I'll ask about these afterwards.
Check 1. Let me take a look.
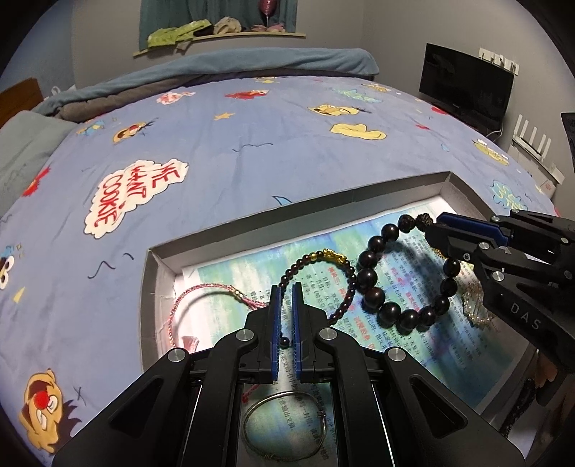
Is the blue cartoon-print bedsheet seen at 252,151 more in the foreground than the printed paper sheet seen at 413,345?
no

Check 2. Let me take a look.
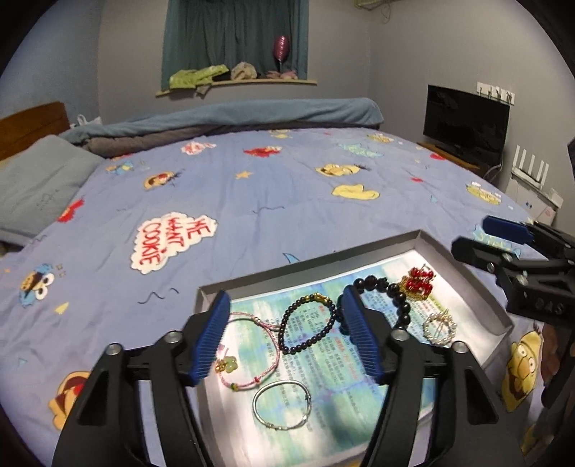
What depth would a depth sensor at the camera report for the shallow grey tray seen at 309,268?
about 24.0cm

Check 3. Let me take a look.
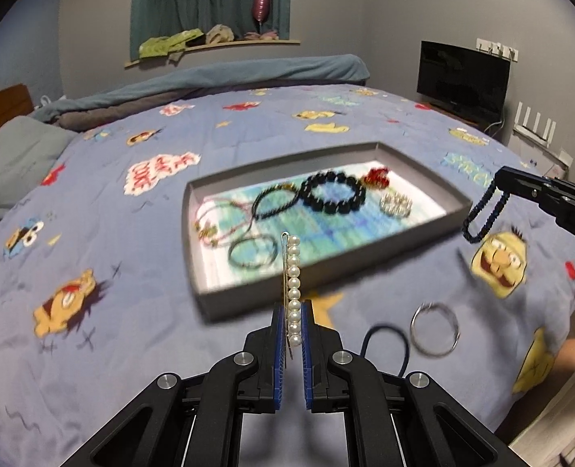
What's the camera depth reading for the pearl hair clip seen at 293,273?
about 12.5cm

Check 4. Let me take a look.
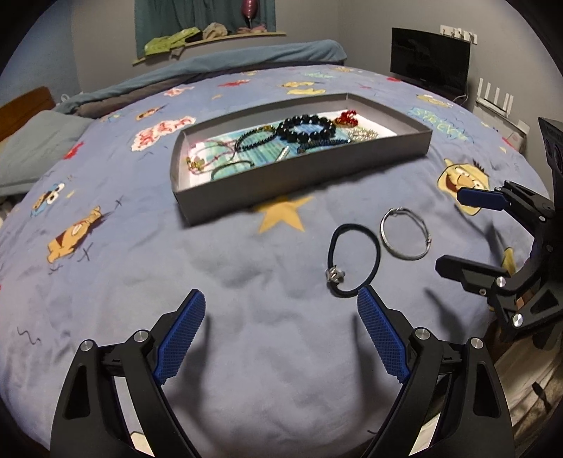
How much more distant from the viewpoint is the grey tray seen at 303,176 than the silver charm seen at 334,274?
about 3.6cm

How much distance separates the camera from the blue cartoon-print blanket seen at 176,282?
about 13.9cm

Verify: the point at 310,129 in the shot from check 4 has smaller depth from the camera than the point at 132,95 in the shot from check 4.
yes

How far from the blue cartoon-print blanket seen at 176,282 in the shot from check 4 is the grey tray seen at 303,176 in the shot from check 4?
about 13.1cm

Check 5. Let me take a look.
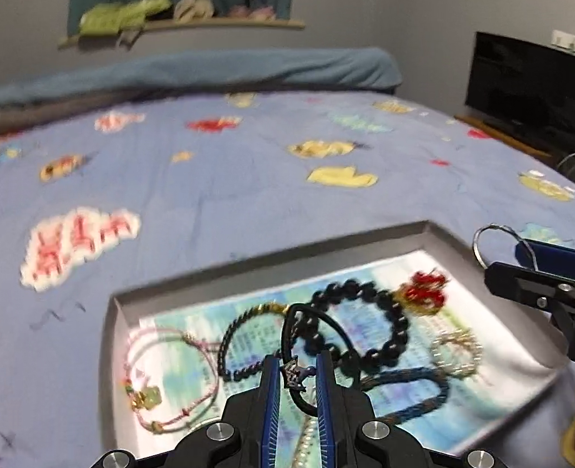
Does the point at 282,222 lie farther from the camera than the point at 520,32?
no

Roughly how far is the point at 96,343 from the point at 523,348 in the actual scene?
about 33.5cm

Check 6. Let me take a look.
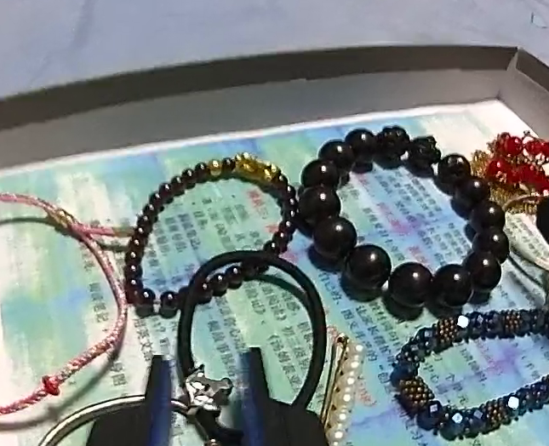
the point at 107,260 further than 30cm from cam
no

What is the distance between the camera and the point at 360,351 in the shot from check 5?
about 22.1cm

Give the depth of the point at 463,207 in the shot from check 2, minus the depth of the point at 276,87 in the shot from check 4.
-13.9cm

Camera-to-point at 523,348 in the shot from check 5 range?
about 21.3cm

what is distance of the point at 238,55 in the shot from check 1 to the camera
about 74.5cm

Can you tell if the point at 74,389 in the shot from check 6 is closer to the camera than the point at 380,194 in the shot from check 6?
yes

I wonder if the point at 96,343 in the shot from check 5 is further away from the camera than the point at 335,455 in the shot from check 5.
yes

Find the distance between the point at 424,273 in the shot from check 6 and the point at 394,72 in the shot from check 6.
about 11.0cm

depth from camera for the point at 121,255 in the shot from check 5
about 32.0cm

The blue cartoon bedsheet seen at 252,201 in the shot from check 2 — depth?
about 41.7cm

